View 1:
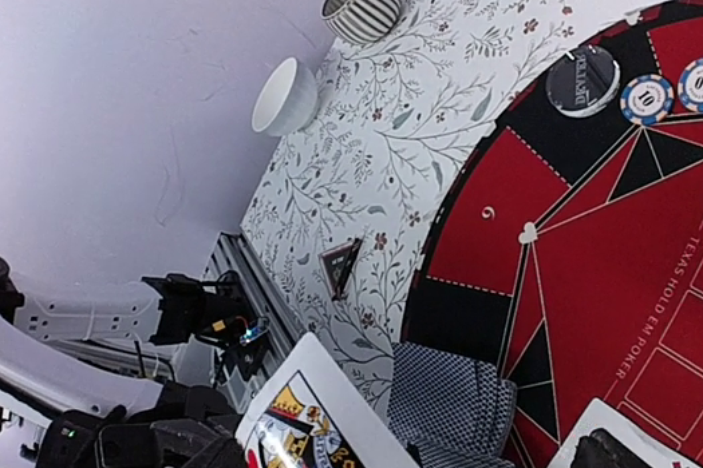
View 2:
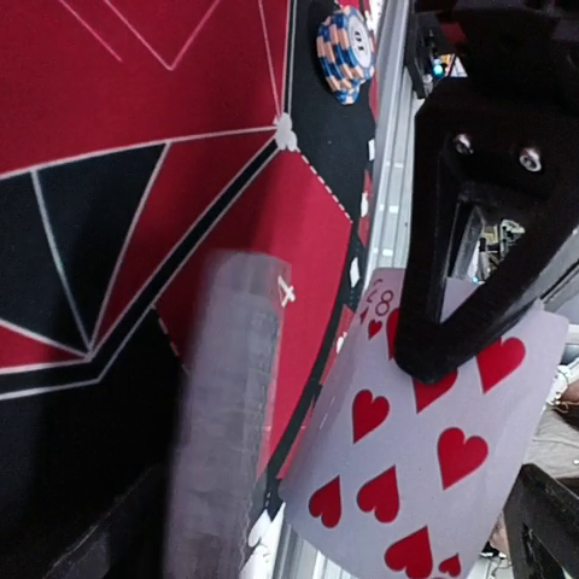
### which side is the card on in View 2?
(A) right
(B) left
(A)

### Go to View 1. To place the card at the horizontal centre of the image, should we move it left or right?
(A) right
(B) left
(B)

